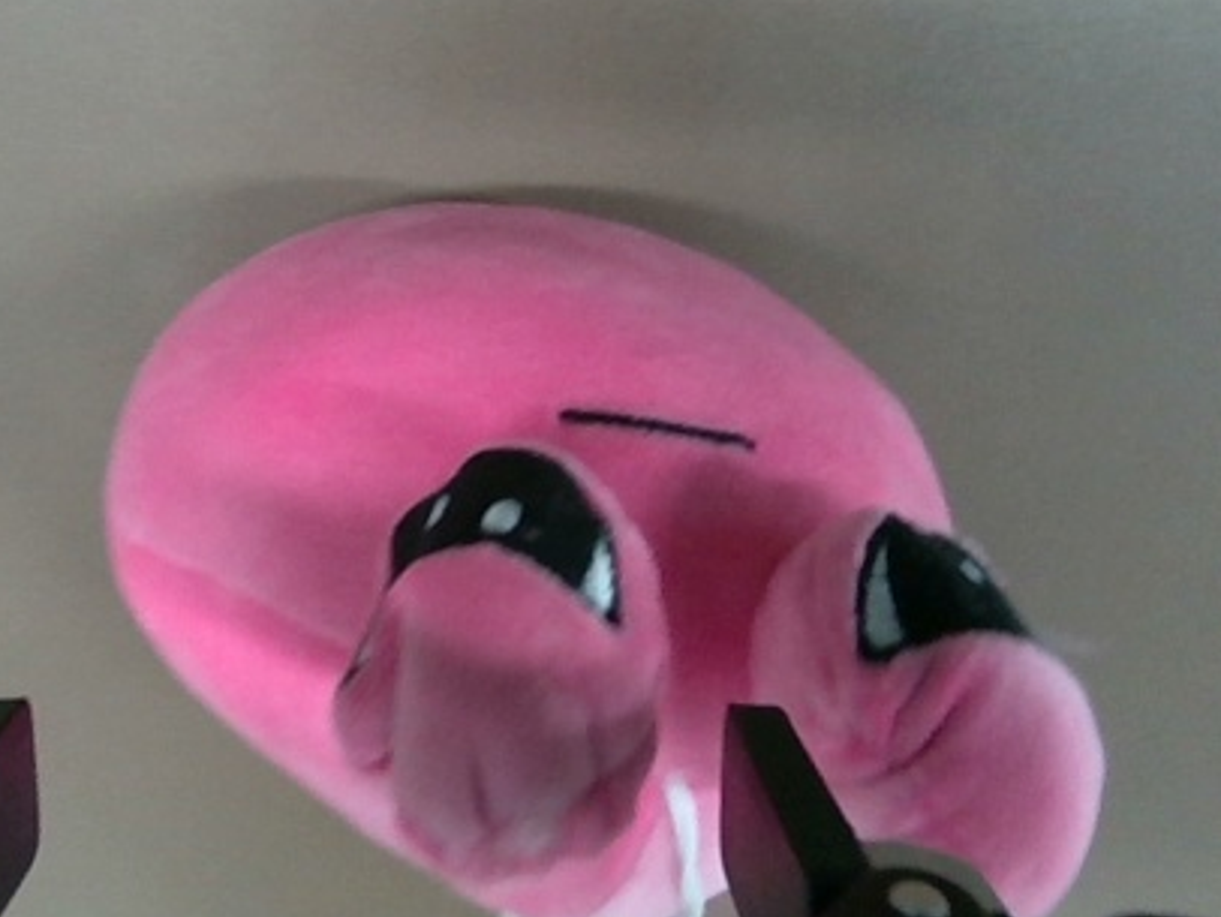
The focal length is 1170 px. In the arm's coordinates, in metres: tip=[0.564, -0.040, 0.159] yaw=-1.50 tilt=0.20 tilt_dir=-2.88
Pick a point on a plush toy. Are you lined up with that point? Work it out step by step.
Plush toy: at (491, 491)
Going straight down, the gripper lands at: (380, 706)
Offset right in the picture ~ 0.019 m
Offset up in the picture ~ 0.029 m
Picture right, in the arm's axes = (cos(yaw), sin(yaw)) = (cos(-1.50), sin(-1.50)) = (0.071, -0.997)
Picture up, in the arm's axes = (-sin(yaw), cos(yaw)) = (0.997, 0.071)
Move = offset right * picture right + offset up * picture up = 0.019 * (0.071, -0.997) + 0.029 * (0.997, 0.071) = (0.030, -0.017) m
Goal = tip + move = (0.564, -0.040) + (0.030, -0.017) = (0.594, -0.057) m
Distance to move = sqrt(0.030**2 + (-0.017)**2) = 0.034 m
Lined up (within 0.02 m)? 0.034 >= 0.02, so no
